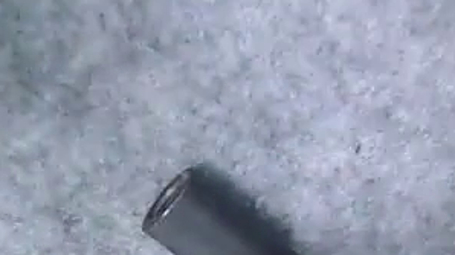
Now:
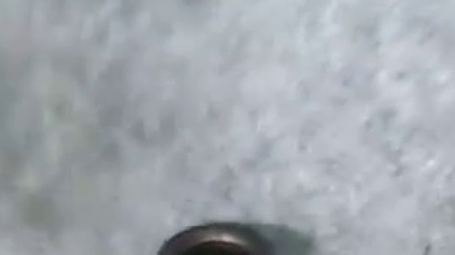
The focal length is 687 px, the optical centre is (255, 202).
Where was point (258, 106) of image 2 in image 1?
[243, 30]
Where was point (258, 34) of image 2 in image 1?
out of view
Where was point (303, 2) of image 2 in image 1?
out of view
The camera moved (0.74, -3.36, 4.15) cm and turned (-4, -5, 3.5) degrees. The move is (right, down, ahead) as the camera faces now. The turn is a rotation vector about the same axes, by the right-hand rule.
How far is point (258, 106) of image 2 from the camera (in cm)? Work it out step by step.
Match in image 1: (243, 30)
Lens distortion: small
Corrected for the turn = (243, 30) rotated by (4, 5, -3.5) degrees = (291, -23)
Disparity in y = -23 − 106 = -129 px
Pixels from centre = -23 − 202 = -225 px
Depth = (focal length × move down − pixels from centre × move ahead) ÷ disparity = (687 × (-3.36) − (-225) × 4.15) ÷ (-129) = (-2308.32 − (-933.75)) ÷ (-129) = -1374.57 ÷ (-129) = 10.7 cm
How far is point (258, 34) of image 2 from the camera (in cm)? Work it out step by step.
Match in image 1: out of view, so can't triangulate
Estimated depth ≈ 10.2 cm
